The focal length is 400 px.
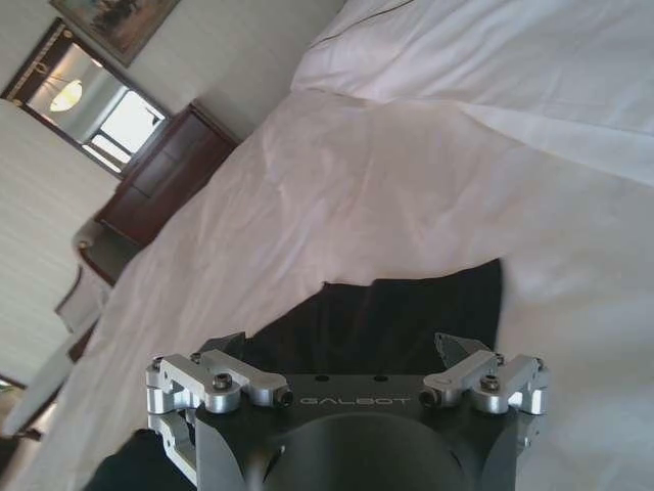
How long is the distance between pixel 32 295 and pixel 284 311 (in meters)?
3.998

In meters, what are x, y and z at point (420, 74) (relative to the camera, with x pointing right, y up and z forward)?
(0.131, 0.233, 0.532)

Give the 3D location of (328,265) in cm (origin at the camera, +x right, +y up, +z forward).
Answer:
(0.7, -2.0, 47.5)

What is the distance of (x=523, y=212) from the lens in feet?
1.028

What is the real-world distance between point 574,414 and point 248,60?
348.6 cm

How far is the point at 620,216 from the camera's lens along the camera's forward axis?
249mm

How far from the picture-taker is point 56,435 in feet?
2.820

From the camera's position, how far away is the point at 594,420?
0.203m

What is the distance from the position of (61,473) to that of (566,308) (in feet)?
2.870

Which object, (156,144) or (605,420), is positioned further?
(156,144)

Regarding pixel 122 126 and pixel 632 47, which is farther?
pixel 122 126

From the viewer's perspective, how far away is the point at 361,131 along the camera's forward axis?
2.327 ft

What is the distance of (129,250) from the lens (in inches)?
128.70

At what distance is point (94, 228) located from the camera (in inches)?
115.78

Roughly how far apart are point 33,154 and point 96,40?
1.031 meters

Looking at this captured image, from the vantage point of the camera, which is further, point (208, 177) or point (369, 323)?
point (208, 177)

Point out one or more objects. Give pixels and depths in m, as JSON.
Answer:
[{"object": "black cloth", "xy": [388, 318], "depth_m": 0.352}]

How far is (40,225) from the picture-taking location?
11.025ft
